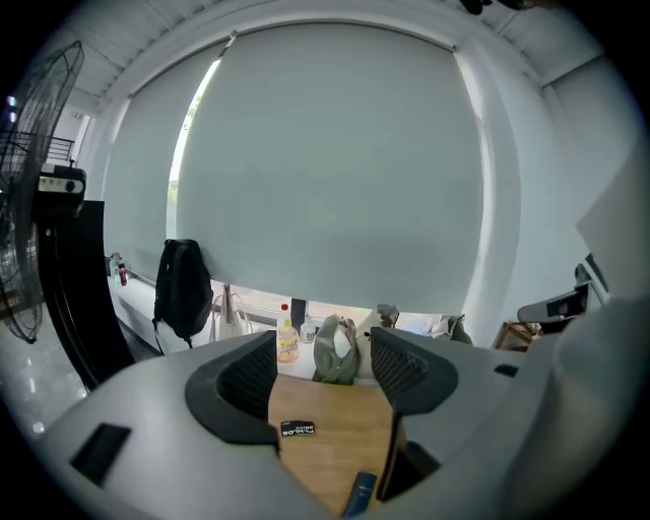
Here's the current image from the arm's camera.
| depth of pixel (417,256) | 617 millimetres. |
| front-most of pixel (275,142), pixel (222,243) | Pixel (275,142). |
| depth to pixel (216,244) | 675 millimetres. |
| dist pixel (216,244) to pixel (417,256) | 952 millimetres. |
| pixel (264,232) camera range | 646 millimetres. |
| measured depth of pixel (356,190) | 590 millimetres. |
